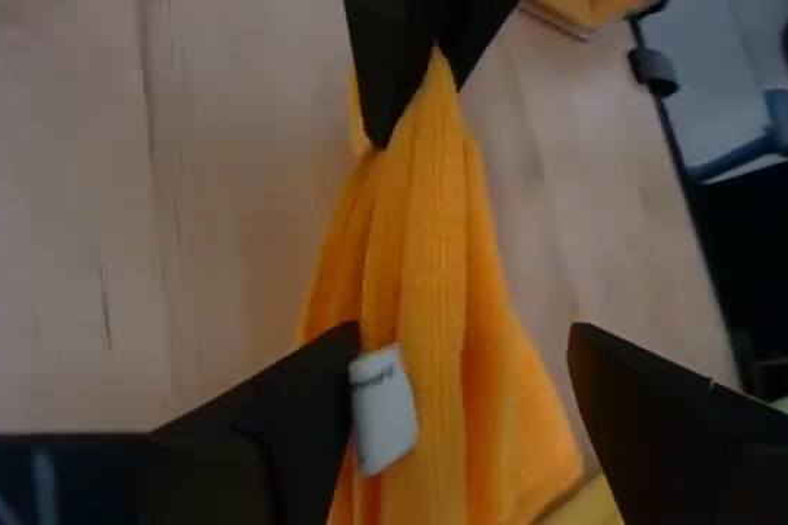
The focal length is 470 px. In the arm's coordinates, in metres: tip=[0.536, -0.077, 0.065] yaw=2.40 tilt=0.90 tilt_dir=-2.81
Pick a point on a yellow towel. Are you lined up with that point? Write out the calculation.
Yellow towel: at (409, 271)
Spot straight below the gripper: (462, 353)
Offset right in the picture ≈ -0.021 m
Offset up in the picture ≈ 0.012 m
Picture right, in the arm's axes = (cos(yaw), sin(yaw)) = (cos(2.40), sin(2.40)) = (-0.737, 0.675)
Picture up, in the arm's axes = (-sin(yaw), cos(yaw)) = (-0.675, -0.737)
Move = offset right * picture right + offset up * picture up = -0.021 * (-0.737, 0.675) + 0.012 * (-0.675, -0.737) = (0.007, -0.023) m
Goal = tip + move = (0.536, -0.077) + (0.007, -0.023) = (0.543, -0.100) m
Distance to move = sqrt(0.007^2 + (-0.023)^2) = 0.024 m
Lined up (within 0.02 m)? 0.024 >= 0.02, so no
